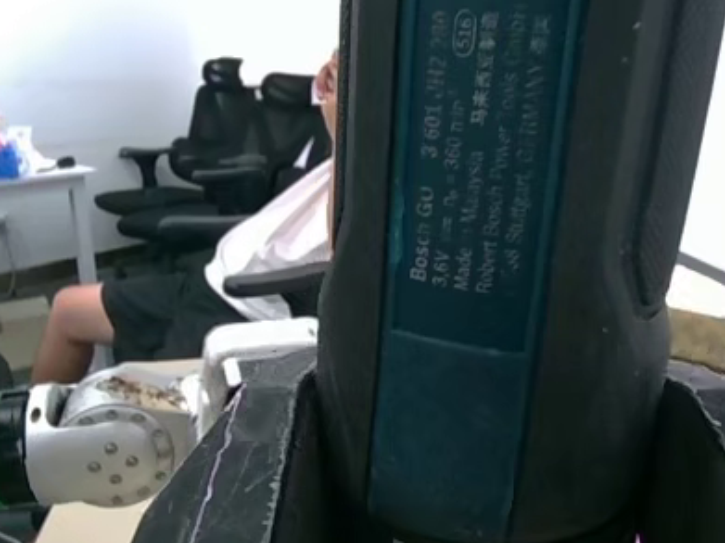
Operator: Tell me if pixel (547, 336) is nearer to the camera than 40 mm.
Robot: nope
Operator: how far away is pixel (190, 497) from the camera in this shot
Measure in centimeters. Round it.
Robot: Roughly 6 cm from the viewpoint.
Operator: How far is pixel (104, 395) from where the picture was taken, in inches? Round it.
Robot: 13 in from the camera.
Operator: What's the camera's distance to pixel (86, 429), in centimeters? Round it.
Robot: 32 cm or so.
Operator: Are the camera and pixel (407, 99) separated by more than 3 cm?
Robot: yep
